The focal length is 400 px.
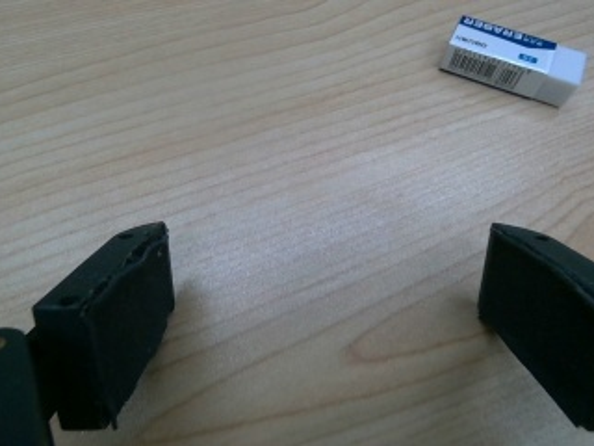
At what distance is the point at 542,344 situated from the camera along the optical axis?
0.073m

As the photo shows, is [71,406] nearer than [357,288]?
Yes

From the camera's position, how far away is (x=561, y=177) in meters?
0.124

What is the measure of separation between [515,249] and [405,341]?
0.116 ft

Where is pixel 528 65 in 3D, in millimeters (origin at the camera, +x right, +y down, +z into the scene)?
(74, -51, 131)

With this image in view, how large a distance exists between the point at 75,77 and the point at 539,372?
0.161 m

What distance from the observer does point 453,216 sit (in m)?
0.117

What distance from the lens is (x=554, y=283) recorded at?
69 mm

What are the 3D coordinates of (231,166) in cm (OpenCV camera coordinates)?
(-2.0, -1.7, 12.4)

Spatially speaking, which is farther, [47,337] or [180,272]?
[180,272]

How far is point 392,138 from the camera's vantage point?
13.0 cm

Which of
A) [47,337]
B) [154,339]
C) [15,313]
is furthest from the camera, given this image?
[15,313]

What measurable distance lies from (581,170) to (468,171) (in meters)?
0.036

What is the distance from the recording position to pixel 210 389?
0.093 meters

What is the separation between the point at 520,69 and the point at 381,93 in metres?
0.045

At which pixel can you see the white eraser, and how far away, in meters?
[511,58], 0.132 meters

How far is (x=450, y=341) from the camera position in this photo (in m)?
0.100

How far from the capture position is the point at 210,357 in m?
0.097
